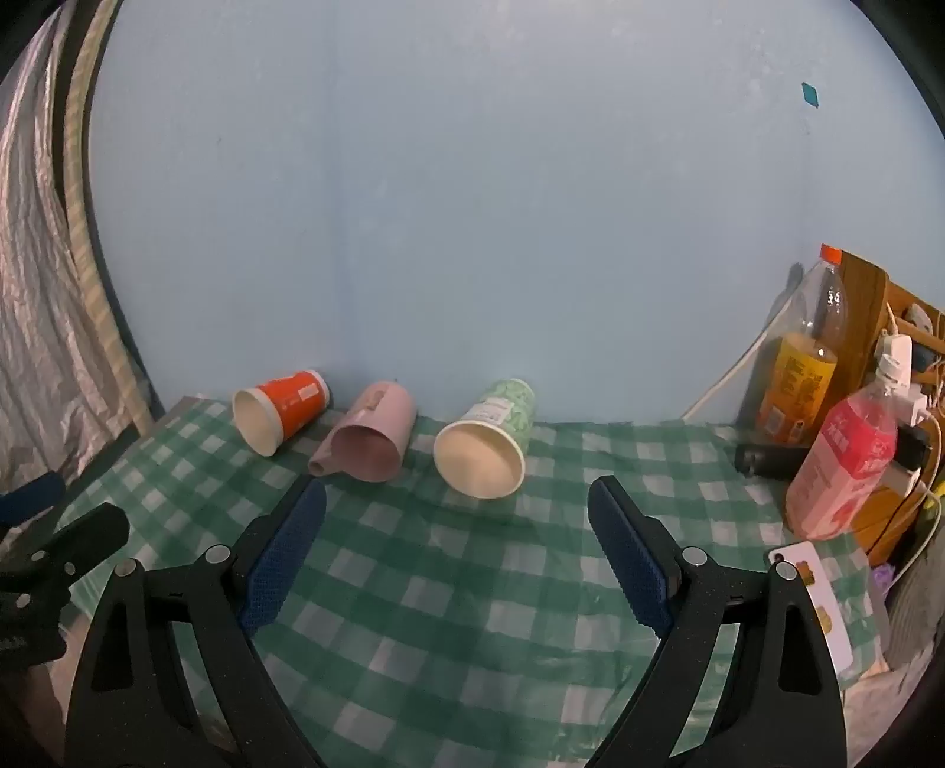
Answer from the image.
If the gripper were directly over the orange paper cup at pixel (270, 412) but should be over the green paper cup at pixel (477, 452), which way should it shift to correct the error, left or right? Right
If someone pokes the left side of the orange paper cup at pixel (270, 412) from the camera's perspective, does it slide closer or farther with respect to the green paper cup at pixel (477, 452)? Closer
